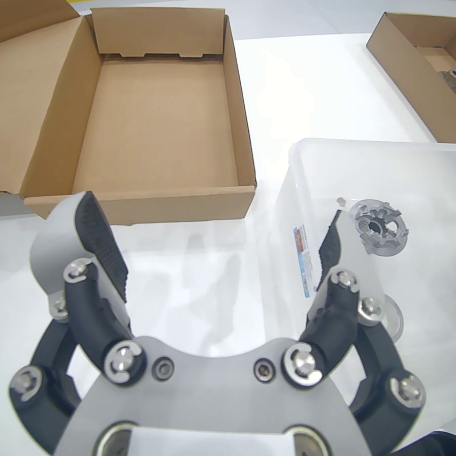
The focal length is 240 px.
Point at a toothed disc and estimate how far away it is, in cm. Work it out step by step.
Position in the image: (379, 233)
Edges: (369, 199), (393, 255)
Span in pixels = sqrt((393 - 369)^2 + (255 - 199)^2) = 61 px
Real span ≈ 5.7 cm
Depth = focal length * real span / span in pixels = 240 * 5.7 / 61 = 22.4 cm
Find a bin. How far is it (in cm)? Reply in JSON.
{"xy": [440, 170], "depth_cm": 26.9}
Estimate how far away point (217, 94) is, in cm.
37.4
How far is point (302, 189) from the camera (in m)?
0.199
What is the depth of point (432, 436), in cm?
19.2
